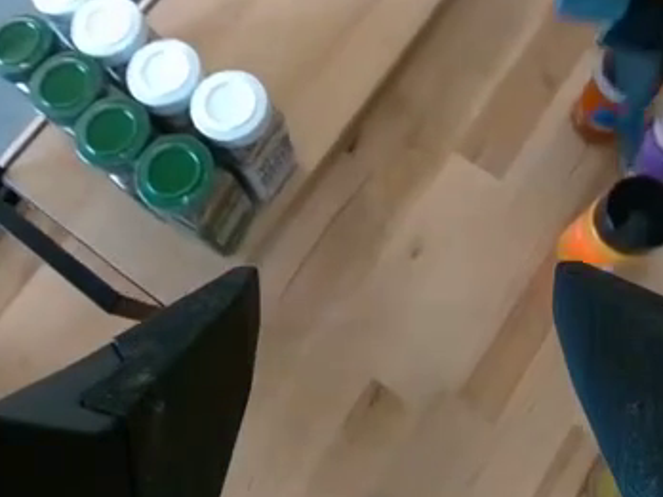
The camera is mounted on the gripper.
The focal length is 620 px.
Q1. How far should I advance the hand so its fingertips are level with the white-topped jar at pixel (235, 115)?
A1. Around 10 in.

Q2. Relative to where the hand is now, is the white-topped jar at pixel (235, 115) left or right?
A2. Left.

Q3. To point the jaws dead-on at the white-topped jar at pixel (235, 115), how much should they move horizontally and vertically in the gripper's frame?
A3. 3 in left, 1 in down.

